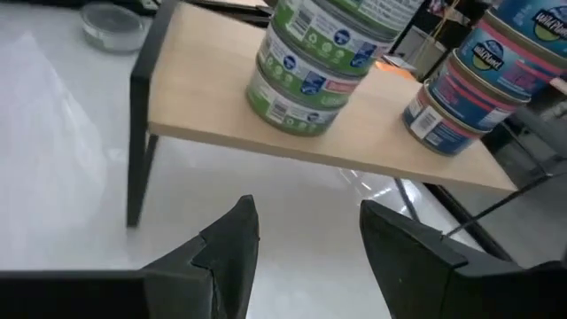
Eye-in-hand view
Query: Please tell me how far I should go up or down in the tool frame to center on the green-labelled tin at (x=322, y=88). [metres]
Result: Up: 0.032 metres.
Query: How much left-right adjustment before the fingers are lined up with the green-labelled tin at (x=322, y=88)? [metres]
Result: Right: 0.014 metres.
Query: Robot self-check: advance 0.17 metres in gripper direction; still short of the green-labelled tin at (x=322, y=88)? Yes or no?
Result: No.
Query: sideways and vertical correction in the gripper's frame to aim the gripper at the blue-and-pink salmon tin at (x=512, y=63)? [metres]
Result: Right: 0.177 metres, up: 0.049 metres.
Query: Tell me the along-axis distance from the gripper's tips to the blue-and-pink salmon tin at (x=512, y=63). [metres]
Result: Approx. 0.156 metres.
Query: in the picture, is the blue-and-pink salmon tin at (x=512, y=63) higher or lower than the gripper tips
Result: Higher.
